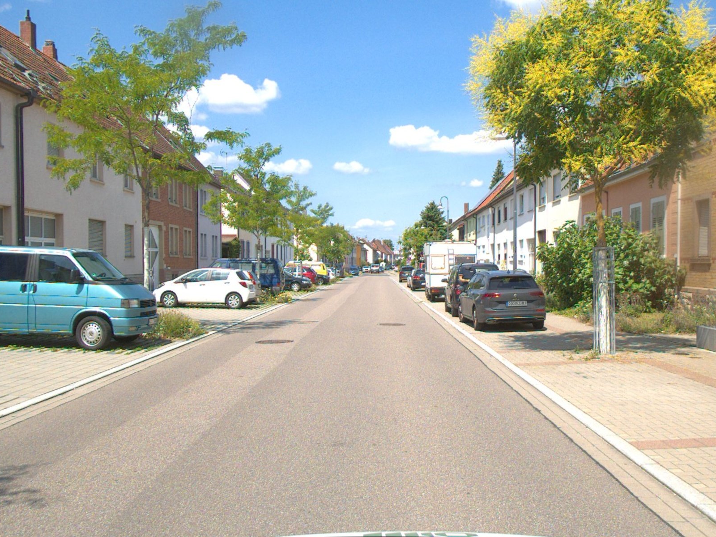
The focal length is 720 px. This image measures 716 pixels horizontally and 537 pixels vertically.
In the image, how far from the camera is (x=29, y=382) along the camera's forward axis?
9.87m

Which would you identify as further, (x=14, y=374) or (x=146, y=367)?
(x=146, y=367)

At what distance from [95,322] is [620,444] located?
10420 millimetres

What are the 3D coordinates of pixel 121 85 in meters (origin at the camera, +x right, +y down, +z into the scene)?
(-4.92, -3.64, 15.20)

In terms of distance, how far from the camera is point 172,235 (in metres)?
43.3

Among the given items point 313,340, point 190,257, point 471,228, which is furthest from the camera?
point 471,228

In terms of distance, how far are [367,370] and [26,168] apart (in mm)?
18386

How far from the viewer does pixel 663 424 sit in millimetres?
7083

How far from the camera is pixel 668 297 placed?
2189cm

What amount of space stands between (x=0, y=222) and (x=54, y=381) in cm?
1574

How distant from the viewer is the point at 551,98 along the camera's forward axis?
1117 cm

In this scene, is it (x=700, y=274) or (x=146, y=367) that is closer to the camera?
(x=146, y=367)

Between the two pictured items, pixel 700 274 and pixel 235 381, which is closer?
pixel 235 381

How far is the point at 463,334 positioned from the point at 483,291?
1.16 metres

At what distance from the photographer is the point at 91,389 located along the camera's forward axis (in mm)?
9669

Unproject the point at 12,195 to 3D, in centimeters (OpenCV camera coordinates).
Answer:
(-1123, -225, 2386)

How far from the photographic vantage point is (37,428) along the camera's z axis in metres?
7.20

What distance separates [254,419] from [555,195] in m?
33.3

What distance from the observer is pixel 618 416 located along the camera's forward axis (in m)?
7.55

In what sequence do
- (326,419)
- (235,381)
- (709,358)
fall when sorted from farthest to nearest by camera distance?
(709,358)
(235,381)
(326,419)

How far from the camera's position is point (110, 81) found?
591 inches

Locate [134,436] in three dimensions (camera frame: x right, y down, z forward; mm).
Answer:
(-2030, 1450, 6631)

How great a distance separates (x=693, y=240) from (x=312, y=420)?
646 inches
